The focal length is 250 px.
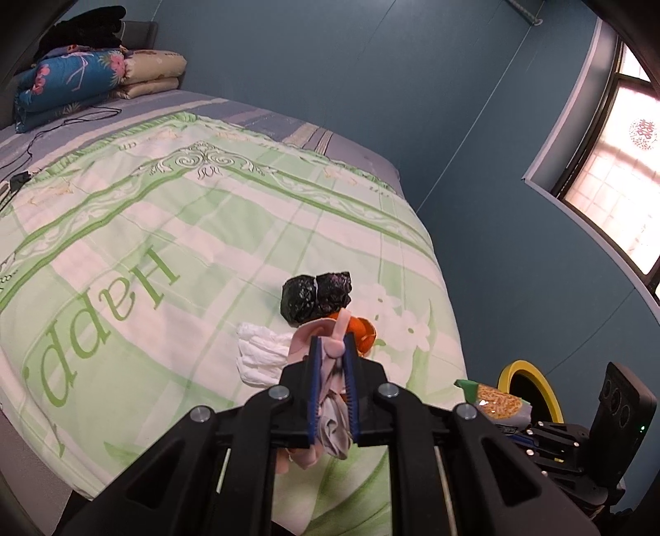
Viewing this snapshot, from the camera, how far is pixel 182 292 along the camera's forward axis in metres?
0.25

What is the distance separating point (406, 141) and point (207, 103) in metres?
1.28

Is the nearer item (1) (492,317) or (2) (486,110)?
(1) (492,317)

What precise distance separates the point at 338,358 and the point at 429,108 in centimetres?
174.8

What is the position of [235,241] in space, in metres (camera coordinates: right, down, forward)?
(-0.137, -0.057, 0.347)

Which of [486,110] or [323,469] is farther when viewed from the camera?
[486,110]

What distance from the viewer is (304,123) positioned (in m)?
1.39

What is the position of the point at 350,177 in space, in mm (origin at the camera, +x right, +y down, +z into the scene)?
(59, -302, 698)

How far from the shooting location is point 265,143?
67.7 centimetres

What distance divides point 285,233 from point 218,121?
32.32 inches

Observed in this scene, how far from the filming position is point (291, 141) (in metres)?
0.96

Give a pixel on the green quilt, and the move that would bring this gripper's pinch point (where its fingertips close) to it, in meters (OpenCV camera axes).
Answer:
(165, 231), offset (-0.233, -0.104, 0.170)

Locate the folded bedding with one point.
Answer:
(83, 78)

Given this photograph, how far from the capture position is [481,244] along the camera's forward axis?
94.7cm

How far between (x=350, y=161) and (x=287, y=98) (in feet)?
2.73

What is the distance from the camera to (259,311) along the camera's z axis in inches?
10.76

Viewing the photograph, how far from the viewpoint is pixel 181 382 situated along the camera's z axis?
0.18 meters

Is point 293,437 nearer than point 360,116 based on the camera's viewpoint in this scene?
Yes

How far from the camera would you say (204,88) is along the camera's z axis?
1291mm
